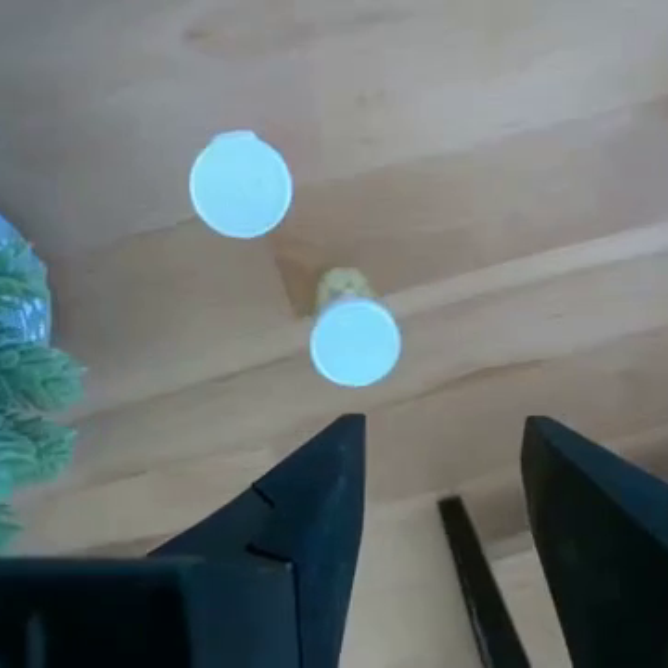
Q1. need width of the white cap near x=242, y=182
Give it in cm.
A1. 2.6 cm

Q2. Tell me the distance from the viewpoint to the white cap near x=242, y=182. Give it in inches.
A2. 6.1 in

